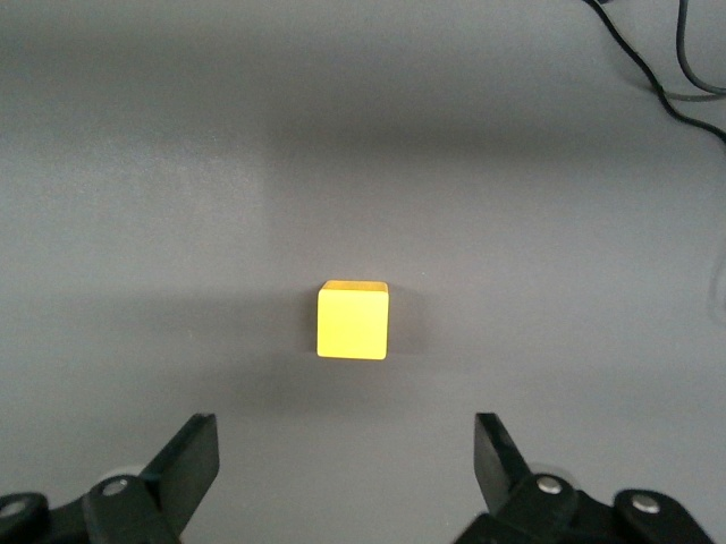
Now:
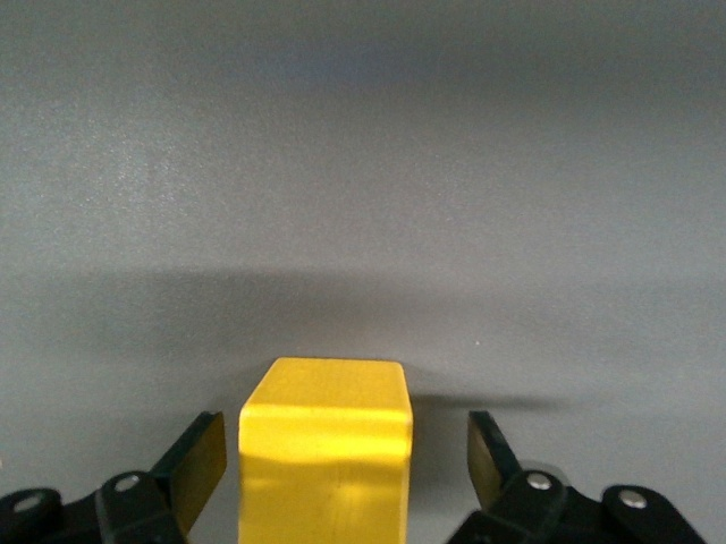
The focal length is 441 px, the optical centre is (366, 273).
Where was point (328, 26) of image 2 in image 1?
[349, 125]
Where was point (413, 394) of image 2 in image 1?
[392, 299]
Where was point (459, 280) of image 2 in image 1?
[413, 243]
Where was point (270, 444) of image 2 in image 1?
[330, 305]
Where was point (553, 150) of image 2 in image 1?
[456, 181]
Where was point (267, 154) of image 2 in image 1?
[321, 185]
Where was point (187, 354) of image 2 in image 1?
[283, 280]
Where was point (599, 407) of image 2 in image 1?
[483, 305]
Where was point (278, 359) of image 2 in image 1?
[327, 281]
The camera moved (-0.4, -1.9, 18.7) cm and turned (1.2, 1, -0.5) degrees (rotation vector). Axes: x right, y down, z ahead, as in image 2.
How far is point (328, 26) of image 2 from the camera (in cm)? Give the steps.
In image 1: (349, 125)
Lens distortion: small
Corrected for the turn = (349, 125) rotated by (-1.2, -1, 0.5) degrees = (343, 135)
Shift in y = 135 - 26 = 109 px
Pixels from centre = 135 - 273 = -138 px
Depth = (focal length * move down - pixels from centre * move ahead) / shift = (441 * (-1.9) - (-138) * 18.7) / 109 = (-837.9 - (-2580.6)) / 109 = 1742.7 / 109 = 16.0 cm
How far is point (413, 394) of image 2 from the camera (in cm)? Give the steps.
In image 1: (392, 299)
Lens distortion: small
Corrected for the turn = (392, 299) rotated by (-1.2, -1, 0.5) degrees = (384, 308)
Shift in y = 308 - 394 = -86 px
Pixels from centre = 308 - 273 = 35 px
Depth = (focal length * move down - pixels from centre * move ahead) / shift = (441 * (-1.9) - 35 * 18.7) / (-86) = (-837.9 - 654.5) / (-86) = -1492.4 / (-86) = 17.4 cm
